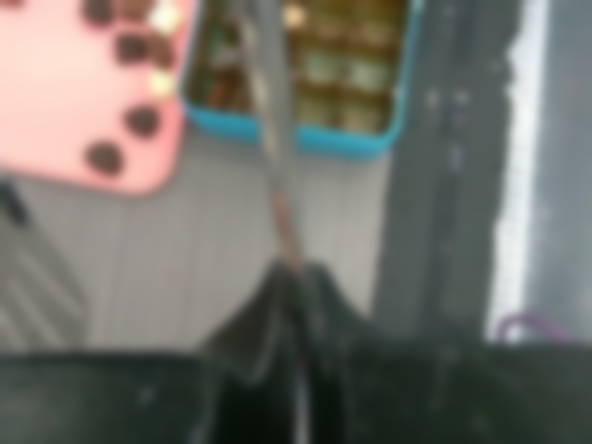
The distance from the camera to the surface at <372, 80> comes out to 43.2 centimeters.
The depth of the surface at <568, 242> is 41.7 centimeters.
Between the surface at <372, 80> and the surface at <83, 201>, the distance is 28.6 centimeters.
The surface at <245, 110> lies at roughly 43.0 centimeters from the camera.
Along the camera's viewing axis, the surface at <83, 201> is 44.7 centimeters out.
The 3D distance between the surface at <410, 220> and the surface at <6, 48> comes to 41.6 centimeters.
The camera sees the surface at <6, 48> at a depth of 46.4 centimeters.
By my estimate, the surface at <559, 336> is 40.8 centimeters from the camera.
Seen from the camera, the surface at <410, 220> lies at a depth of 42.9 centimeters.
